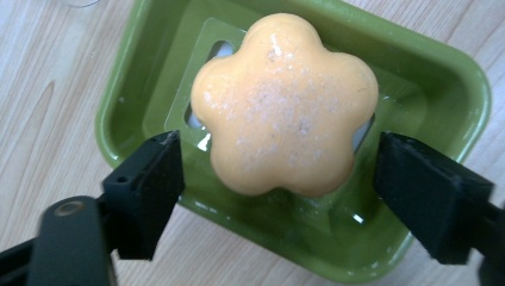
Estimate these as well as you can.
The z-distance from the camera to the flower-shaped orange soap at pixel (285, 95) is 8 cm.
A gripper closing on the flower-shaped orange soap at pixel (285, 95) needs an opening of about 6 cm.
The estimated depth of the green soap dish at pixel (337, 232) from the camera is 12 cm.
